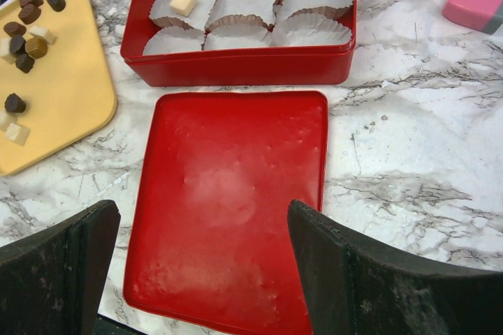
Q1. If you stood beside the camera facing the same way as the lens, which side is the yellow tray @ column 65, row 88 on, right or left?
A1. left

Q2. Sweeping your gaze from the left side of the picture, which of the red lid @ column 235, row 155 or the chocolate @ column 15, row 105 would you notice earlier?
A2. the chocolate

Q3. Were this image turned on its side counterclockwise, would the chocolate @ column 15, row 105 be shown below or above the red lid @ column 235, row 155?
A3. below

